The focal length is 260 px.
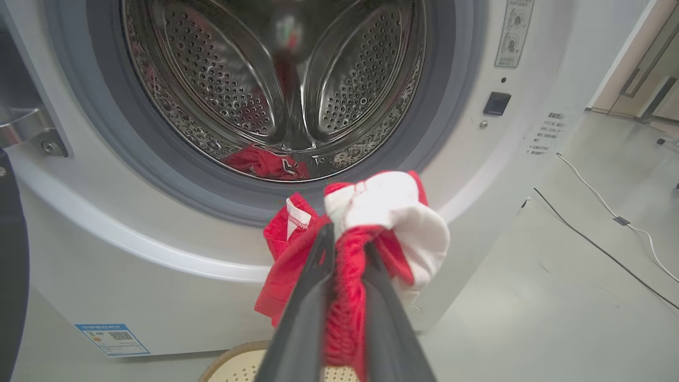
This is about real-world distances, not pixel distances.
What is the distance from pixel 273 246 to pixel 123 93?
0.184 meters

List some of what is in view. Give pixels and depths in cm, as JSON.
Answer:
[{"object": "perforated steel drum", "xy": [238, 80], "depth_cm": 50.8}]

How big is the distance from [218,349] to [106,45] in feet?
1.366

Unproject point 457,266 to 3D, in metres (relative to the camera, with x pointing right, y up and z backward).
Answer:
(0.168, -0.086, -0.369)

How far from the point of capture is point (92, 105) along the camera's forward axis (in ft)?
0.611

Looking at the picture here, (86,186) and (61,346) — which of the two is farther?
(61,346)

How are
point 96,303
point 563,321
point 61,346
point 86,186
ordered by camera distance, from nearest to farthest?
1. point 86,186
2. point 96,303
3. point 61,346
4. point 563,321

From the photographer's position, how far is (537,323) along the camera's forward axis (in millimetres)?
589

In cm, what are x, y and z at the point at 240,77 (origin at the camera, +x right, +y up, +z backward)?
(-20.1, 25.6, -50.6)

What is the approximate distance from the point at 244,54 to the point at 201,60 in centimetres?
7.9

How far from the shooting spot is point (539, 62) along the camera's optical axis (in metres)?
0.213

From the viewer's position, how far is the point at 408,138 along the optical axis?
26.3 centimetres

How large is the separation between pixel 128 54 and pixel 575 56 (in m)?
0.379

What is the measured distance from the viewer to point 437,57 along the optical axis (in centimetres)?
21.7

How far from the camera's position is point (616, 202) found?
45.26 inches

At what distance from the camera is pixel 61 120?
18.9 centimetres

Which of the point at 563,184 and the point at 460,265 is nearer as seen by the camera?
the point at 460,265

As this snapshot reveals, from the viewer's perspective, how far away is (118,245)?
0.814 feet
